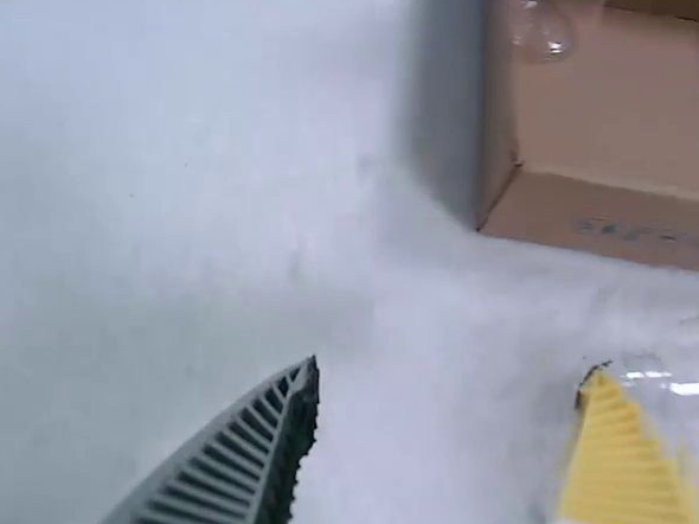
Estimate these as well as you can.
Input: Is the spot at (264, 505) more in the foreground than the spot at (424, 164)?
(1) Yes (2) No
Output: 1
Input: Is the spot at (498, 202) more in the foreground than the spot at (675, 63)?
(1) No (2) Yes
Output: 2
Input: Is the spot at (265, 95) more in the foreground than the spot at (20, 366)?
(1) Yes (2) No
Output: 2
